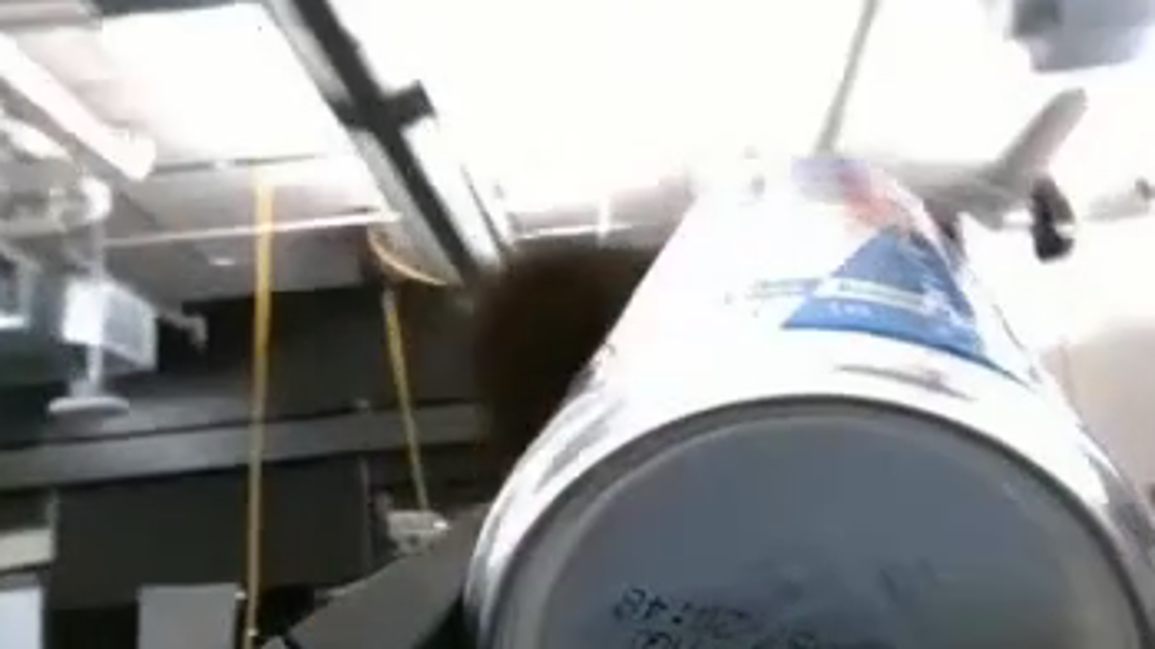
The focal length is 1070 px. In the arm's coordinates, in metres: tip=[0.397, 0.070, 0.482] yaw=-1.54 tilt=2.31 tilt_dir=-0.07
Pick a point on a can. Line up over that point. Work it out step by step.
Can: at (822, 594)
Going straight down, the gripper lands at: (795, 555)
Offset right in the picture ≈ -0.001 m
Offset up in the picture ≈ -0.028 m
Picture right, in the arm's axes = (cos(yaw), sin(yaw)) = (cos(-1.54), sin(-1.54)) = (0.031, -1.000)
Picture up, in the arm's axes = (-sin(yaw), cos(yaw)) = (1.000, 0.031)
Move = offset right × picture right + offset up × picture up = -0.001 × (0.031, -1.000) + (-0.028) × (1.000, 0.031) = (-0.028, 0.000) m
Target = tip + move = (0.397, 0.070) + (-0.028, 0.000) = (0.369, 0.070) m
Length of the move = √((-0.028)² + 0.000²) = 0.028 m
Lined up already (within 0.02 m)? 0.028 ≥ 0.02, so no
